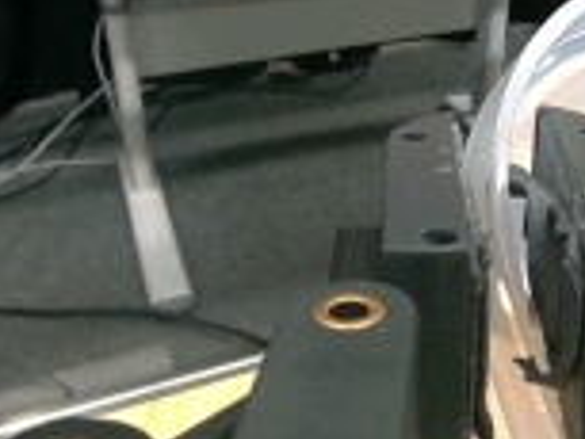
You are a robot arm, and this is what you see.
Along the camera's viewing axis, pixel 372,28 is 1.7 metres out.
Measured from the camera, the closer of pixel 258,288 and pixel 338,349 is pixel 338,349.
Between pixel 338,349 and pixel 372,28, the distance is 1.7 metres.
